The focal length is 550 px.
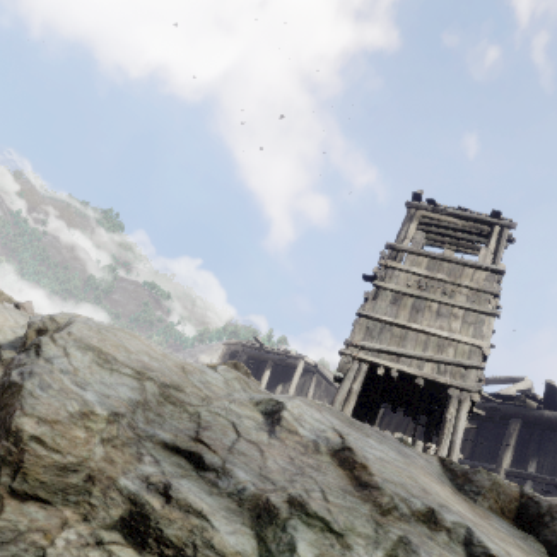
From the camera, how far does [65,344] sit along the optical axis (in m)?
6.69

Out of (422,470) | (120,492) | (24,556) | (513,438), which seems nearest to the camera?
(24,556)

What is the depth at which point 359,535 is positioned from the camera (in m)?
5.58

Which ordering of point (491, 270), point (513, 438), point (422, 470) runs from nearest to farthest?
point (422, 470)
point (491, 270)
point (513, 438)

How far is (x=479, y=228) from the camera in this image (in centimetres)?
1758

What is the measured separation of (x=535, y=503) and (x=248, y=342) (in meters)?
29.9

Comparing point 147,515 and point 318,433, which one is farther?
point 318,433

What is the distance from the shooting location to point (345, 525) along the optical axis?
5604mm

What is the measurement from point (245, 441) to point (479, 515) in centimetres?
353

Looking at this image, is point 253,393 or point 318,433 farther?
point 253,393

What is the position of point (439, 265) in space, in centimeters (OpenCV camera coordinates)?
(472, -23, 1630)

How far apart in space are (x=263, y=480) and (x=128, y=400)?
1877mm

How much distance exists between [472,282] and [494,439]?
911 centimetres

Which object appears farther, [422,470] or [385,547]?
[422,470]

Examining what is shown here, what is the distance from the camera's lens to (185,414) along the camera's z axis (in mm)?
6943

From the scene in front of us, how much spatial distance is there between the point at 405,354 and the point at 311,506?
9.82 m

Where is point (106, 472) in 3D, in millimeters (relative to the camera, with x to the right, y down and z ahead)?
(-1860, 2129, 5647)

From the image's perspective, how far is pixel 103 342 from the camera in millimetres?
7079

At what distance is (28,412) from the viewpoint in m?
5.38

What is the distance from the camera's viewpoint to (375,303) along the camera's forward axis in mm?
16050

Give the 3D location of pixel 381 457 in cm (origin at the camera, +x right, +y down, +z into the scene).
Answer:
(139, 244, 711)

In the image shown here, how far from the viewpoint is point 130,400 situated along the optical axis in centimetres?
642

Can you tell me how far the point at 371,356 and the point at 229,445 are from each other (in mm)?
9344
